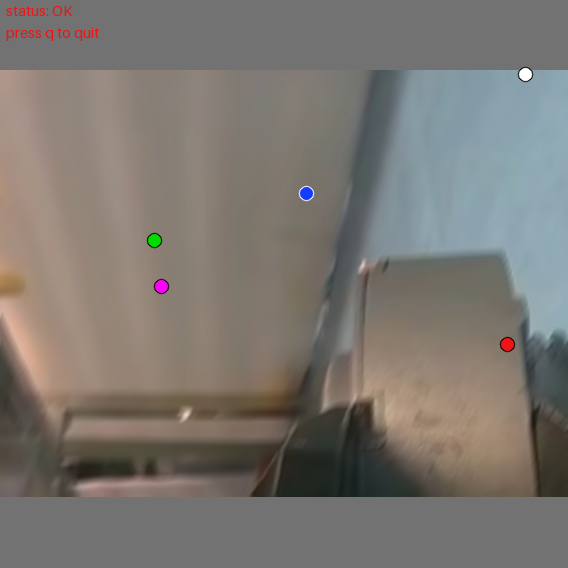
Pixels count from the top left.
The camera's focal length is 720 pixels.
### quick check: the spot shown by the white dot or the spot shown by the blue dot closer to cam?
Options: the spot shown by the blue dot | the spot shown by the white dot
the spot shown by the white dot

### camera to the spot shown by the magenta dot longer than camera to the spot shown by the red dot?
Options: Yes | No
Yes

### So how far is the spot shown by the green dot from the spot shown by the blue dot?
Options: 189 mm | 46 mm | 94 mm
189 mm

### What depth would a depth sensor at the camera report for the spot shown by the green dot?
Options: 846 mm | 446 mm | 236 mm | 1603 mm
846 mm

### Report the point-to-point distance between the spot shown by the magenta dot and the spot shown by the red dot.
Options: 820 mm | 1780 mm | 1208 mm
820 mm

